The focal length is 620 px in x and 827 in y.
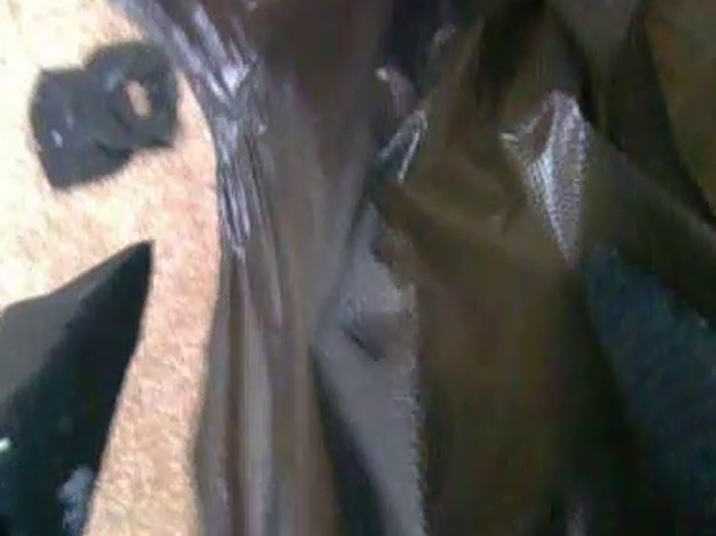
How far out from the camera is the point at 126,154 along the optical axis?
369 millimetres

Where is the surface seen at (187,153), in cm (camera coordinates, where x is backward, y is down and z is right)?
(-38.2, -5.4, -10.8)

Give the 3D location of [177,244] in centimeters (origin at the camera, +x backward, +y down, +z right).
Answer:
(-36.7, -1.1, -11.0)

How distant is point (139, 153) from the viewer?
372mm

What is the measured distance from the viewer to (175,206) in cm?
37.2

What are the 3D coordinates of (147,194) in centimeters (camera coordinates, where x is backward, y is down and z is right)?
(-36.8, -3.3, -12.9)

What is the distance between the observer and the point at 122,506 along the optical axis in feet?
1.059

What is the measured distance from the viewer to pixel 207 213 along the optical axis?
1.240ft

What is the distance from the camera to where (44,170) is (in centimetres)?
35.1

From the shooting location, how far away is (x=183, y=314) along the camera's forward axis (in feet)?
1.177

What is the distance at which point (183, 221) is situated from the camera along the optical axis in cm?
37.2

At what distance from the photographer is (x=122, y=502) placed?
1.060ft
